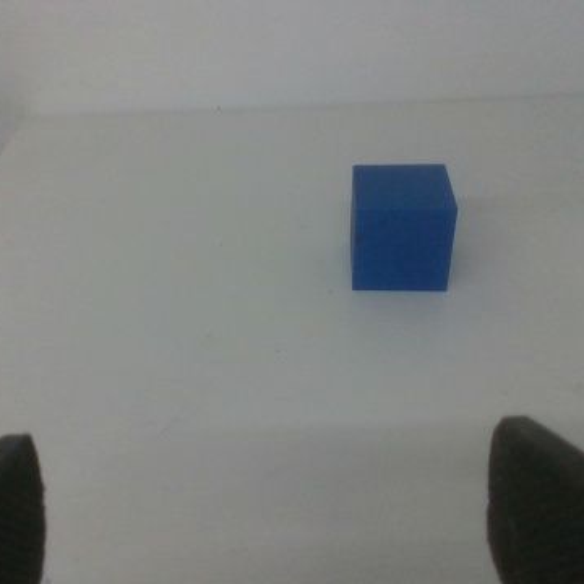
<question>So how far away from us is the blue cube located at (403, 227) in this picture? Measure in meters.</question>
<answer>0.356 meters</answer>
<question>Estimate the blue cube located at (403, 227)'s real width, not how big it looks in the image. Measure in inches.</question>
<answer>1.9 inches</answer>
